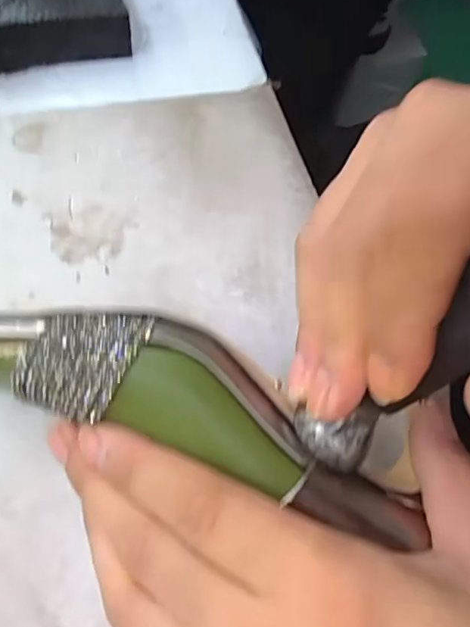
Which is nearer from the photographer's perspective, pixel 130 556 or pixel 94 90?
pixel 130 556

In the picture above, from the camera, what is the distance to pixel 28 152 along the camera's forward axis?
11.24 inches

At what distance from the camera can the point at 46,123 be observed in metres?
0.292

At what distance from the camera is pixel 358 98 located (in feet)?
3.303

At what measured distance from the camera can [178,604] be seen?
0.165 m

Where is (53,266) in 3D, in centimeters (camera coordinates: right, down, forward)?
(-9.0, -2.4, 26.5)

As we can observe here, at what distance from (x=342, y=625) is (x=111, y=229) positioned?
0.663ft

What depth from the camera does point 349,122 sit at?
40.42 inches

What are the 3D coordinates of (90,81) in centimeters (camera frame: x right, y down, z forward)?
(-8.5, -13.6, 30.6)

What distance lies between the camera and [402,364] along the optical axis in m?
0.143

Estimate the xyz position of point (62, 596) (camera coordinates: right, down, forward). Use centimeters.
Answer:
(-6.8, 11.0, 21.9)

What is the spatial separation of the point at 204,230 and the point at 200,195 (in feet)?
0.066

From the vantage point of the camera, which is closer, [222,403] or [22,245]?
[222,403]

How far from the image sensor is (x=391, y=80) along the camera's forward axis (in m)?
0.992

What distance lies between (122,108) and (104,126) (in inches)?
0.65

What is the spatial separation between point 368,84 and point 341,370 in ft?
3.175

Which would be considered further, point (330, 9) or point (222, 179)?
point (330, 9)

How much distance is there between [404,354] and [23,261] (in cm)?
19.8

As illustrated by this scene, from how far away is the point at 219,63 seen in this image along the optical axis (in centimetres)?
31.7

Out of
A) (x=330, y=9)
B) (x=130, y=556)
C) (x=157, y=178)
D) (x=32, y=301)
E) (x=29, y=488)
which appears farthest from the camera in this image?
(x=330, y=9)

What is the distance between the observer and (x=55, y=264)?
26.6cm

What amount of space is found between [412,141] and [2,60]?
249 millimetres

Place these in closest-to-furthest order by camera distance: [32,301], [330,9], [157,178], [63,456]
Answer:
[63,456]
[32,301]
[157,178]
[330,9]
